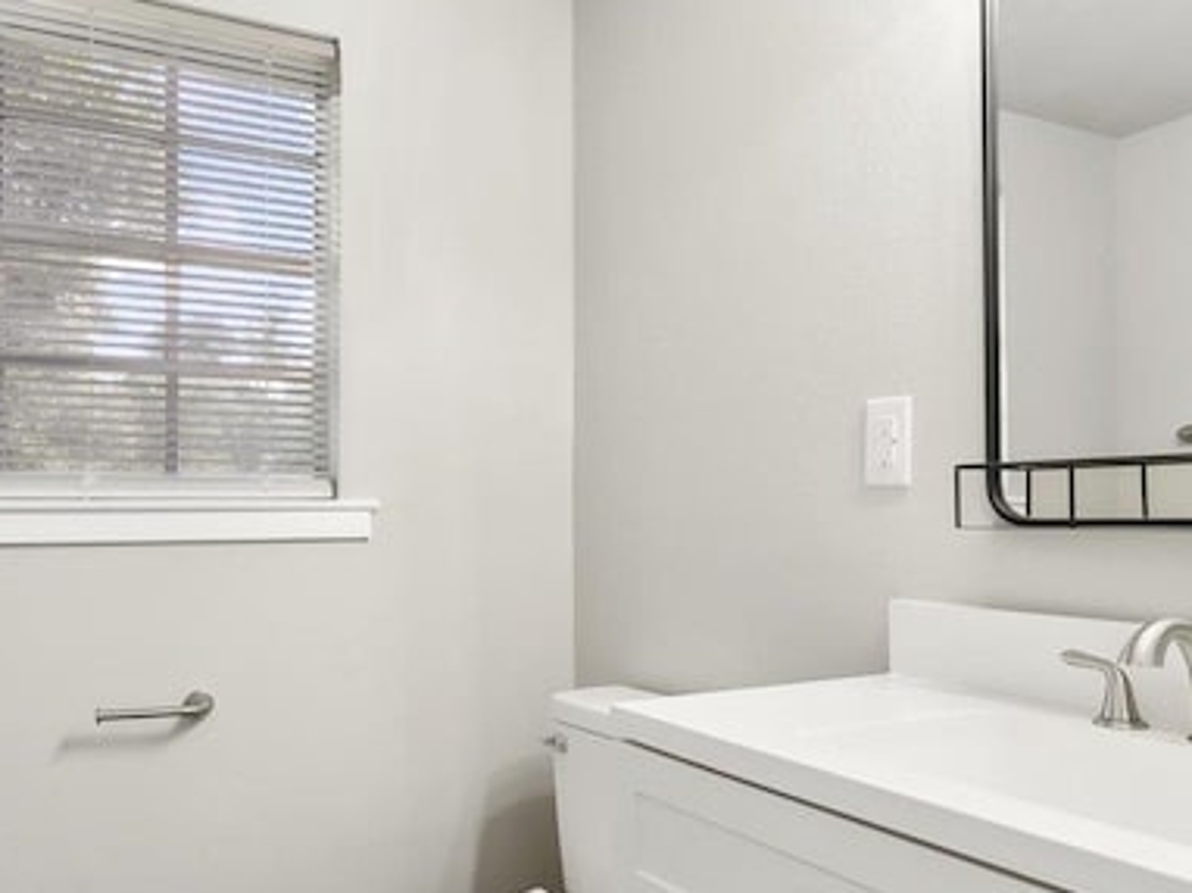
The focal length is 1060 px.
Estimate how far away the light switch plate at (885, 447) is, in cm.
154.3
